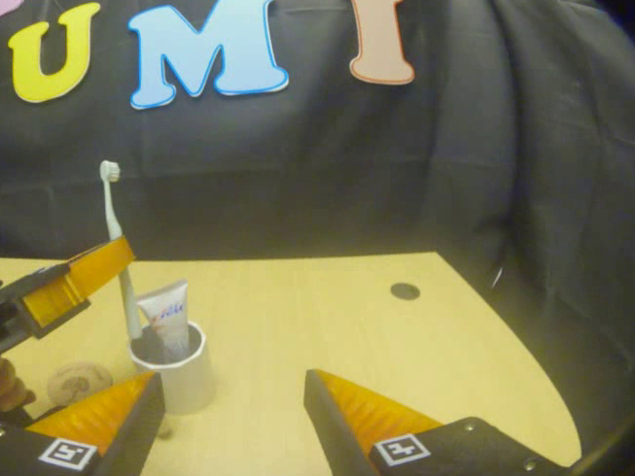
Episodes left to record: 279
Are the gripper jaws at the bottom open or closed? The gripper jaws at the bottom are open.
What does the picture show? Gripper jaws with orange pads are over a pale wooden table holding a cup with a toothbrush and a tube, in front of a dark curtain with colourful letters.
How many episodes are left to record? There are 279 episodes left to record.
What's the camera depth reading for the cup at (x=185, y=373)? The camera is 0.230 m from the cup at (x=185, y=373).
